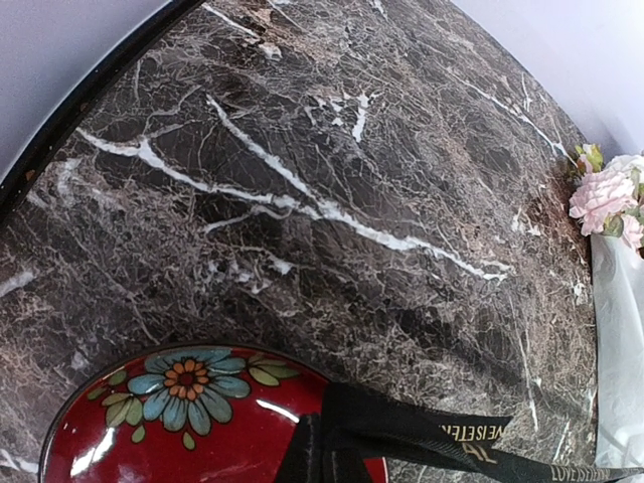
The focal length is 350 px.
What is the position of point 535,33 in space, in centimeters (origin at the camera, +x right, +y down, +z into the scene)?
(27.1, -25.4, 30.6)

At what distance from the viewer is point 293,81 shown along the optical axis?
0.193 metres

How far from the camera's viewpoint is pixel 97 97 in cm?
14.7

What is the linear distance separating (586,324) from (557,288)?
69mm

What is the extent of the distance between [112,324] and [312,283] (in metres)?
0.096

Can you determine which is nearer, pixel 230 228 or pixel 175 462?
pixel 175 462

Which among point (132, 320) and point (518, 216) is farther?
point (518, 216)

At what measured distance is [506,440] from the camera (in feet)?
0.633

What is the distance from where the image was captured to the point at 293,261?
0.167 metres

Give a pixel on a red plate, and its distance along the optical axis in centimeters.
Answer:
[171, 423], 12.2 centimeters

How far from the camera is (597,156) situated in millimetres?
308

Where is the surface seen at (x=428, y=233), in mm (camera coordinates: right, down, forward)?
(70, -5, 203)

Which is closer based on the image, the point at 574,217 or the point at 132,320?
the point at 132,320

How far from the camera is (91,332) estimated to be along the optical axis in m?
0.125

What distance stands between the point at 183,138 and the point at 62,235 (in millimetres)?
76

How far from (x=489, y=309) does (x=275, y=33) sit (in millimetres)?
232

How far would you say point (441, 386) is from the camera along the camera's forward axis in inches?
7.17

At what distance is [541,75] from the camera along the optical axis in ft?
1.147
